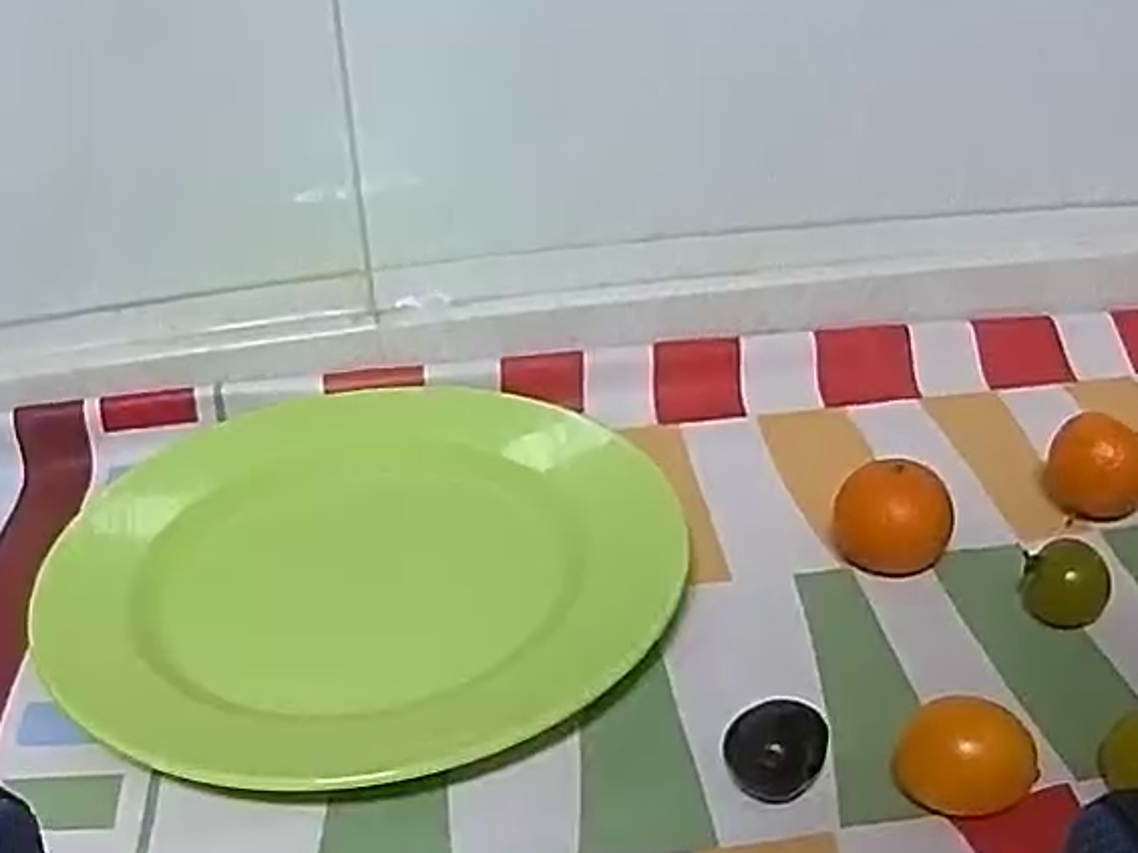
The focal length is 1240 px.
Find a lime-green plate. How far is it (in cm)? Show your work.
Position in the image: (338, 588)
Edge pixels: (30, 631), (688, 549)
Size in pixels = √((688 - 30)² + (631 - 549)²) = 663 px
Actual size ≈ 21.7 cm
Depth = focal length × actual size / size in pixels = 1240 × 21.7 / 663 = 40.6 cm
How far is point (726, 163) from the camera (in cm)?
50.1
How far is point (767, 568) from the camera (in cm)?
41.2
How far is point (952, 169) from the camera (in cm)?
51.5
